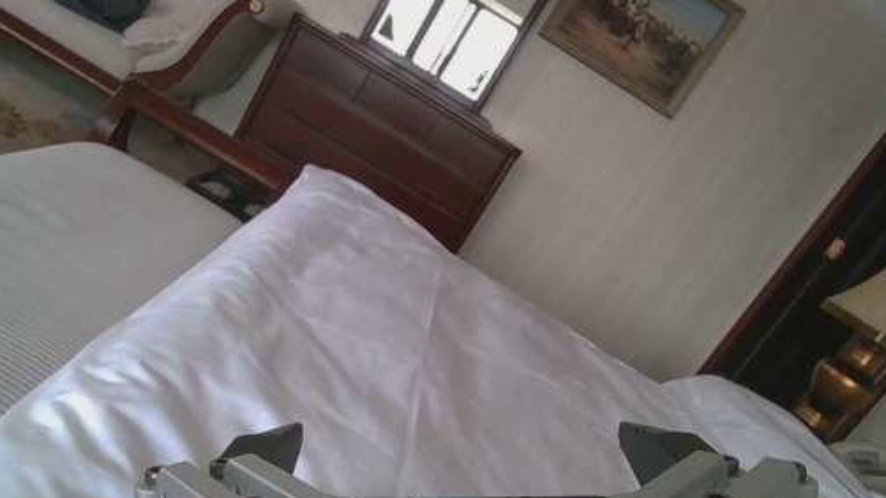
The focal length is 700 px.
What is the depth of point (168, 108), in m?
1.656
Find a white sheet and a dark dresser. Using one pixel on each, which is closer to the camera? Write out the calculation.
White sheet: at (334, 320), depth ≈ 96.5 cm
Dark dresser: at (334, 105), depth ≈ 307.6 cm
Depths: 96.5 < 307.6
Answer: white sheet
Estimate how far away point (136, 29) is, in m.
2.976
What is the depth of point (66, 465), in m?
0.476
